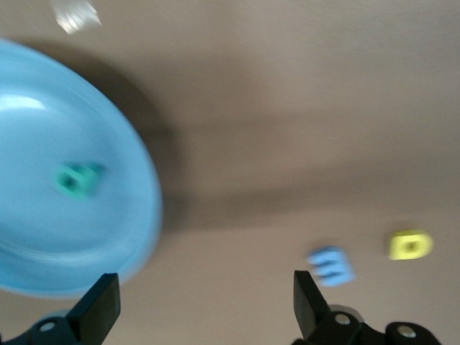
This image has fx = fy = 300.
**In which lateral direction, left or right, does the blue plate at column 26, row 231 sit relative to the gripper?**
Left.

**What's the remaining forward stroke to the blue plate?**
Approx. 0.079 meters.

